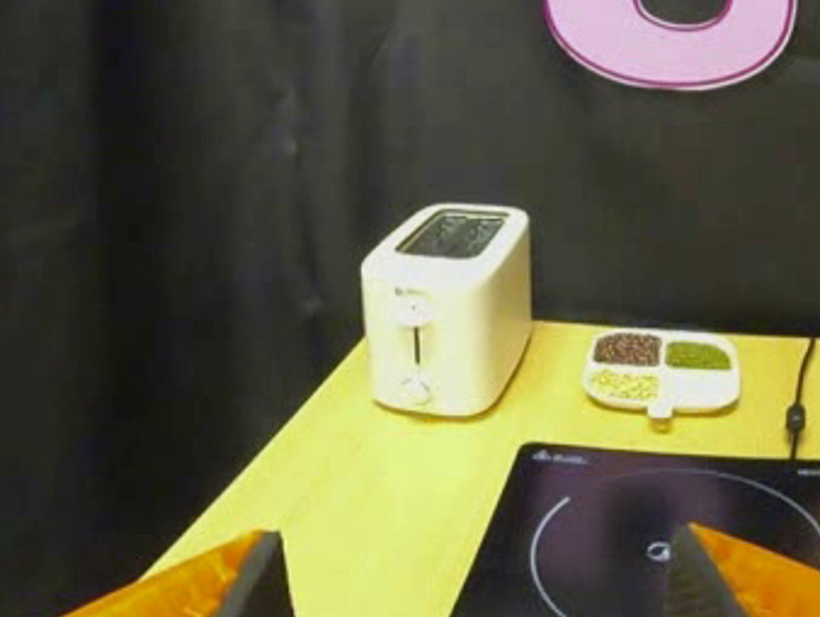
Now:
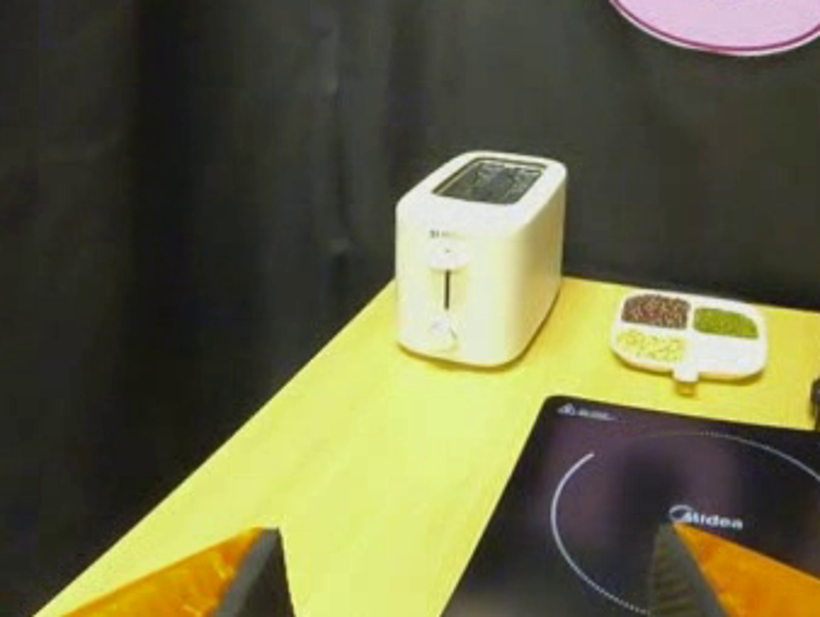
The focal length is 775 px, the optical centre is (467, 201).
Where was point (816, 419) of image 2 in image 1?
[791, 446]
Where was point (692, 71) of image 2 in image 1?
[645, 109]
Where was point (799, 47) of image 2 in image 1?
[749, 77]
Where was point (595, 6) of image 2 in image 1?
[545, 50]
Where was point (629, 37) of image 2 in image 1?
[581, 79]
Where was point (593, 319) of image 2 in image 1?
[564, 362]
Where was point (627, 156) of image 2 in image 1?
[586, 197]
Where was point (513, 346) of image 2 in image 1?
[486, 394]
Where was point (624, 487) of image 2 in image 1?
[608, 520]
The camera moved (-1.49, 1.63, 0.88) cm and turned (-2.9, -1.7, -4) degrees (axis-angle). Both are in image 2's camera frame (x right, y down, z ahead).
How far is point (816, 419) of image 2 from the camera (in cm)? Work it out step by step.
In image 1: (791, 446)
Lens distortion: too large to triangulate
Estimated depth: about 59.1 cm
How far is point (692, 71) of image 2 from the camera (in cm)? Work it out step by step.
In image 1: (645, 109)
Lens distortion: too large to triangulate
Estimated depth: about 76.3 cm
